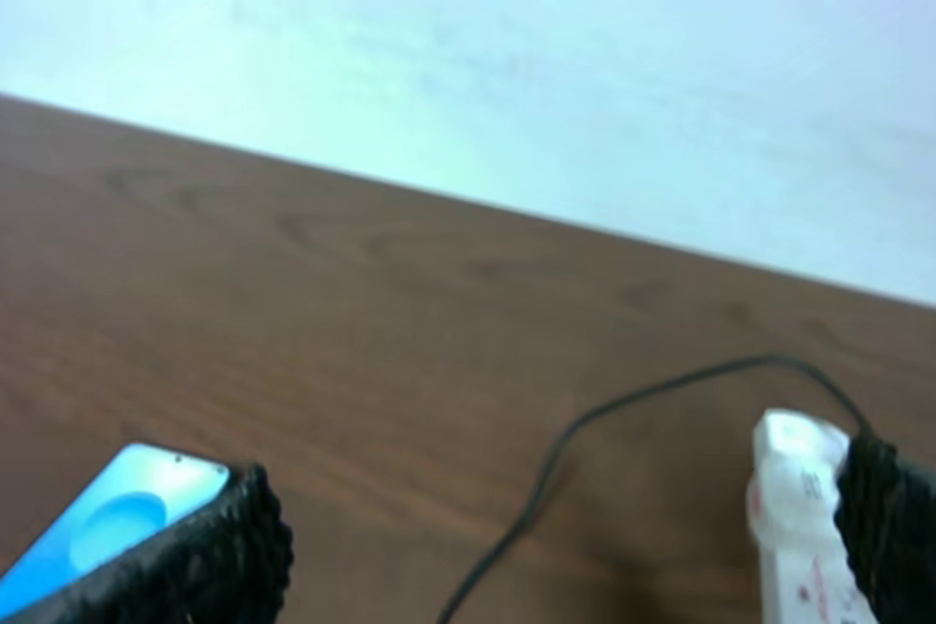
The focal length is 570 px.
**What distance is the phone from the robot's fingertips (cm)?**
32.4

